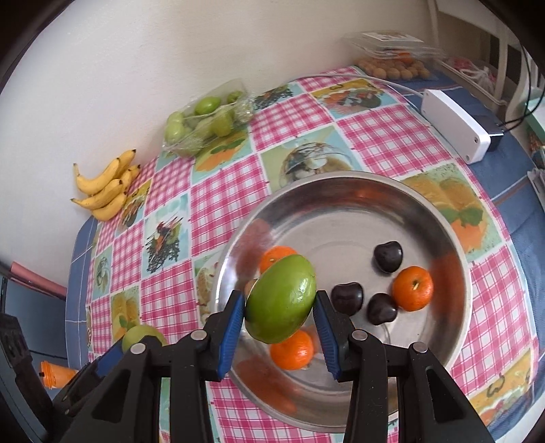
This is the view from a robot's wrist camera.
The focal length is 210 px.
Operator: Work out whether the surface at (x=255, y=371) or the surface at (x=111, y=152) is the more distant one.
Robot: The surface at (x=111, y=152).
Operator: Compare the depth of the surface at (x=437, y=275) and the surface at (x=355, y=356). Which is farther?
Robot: The surface at (x=437, y=275) is deeper.
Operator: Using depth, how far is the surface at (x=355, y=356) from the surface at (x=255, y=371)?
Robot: About 0.134m.
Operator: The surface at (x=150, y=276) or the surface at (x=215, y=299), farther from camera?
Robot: the surface at (x=150, y=276)
